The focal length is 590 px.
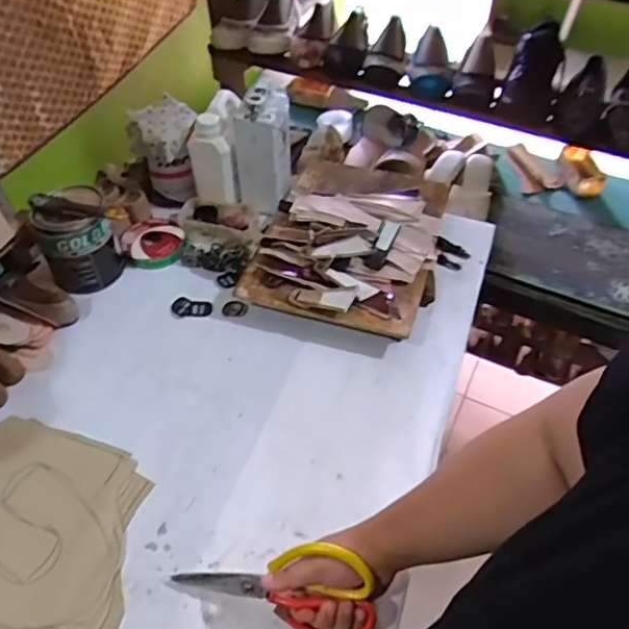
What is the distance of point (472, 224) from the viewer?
1002 millimetres

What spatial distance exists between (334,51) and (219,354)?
0.669 meters

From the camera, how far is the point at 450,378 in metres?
0.813

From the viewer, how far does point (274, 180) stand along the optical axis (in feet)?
3.165

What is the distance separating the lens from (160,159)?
95.7 cm

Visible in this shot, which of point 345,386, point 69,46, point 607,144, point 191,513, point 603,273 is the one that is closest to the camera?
point 191,513

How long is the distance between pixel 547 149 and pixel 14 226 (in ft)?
3.897

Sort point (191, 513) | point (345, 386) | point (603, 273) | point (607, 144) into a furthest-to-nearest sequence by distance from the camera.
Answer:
point (603, 273), point (607, 144), point (345, 386), point (191, 513)

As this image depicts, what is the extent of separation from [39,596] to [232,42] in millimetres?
1030

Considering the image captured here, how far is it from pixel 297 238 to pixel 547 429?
50.5 centimetres

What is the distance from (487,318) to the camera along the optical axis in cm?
134.1

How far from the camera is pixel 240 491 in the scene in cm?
70.9

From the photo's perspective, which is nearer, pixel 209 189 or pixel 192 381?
pixel 192 381

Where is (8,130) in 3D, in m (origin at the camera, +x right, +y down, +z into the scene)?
(-0.619, -0.372, 1.189)

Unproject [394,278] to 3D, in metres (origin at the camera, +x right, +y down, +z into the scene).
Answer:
(0.116, -0.052, 0.856)

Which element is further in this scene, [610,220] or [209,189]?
[610,220]

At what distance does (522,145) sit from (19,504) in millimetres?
1295

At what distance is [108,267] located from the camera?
0.911 meters

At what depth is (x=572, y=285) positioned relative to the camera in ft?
3.718

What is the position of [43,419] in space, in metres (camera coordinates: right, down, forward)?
(-0.350, 0.135, 0.760)

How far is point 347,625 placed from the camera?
0.565 metres

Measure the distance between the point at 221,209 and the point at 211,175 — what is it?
6.4cm

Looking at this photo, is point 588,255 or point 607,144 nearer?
point 607,144
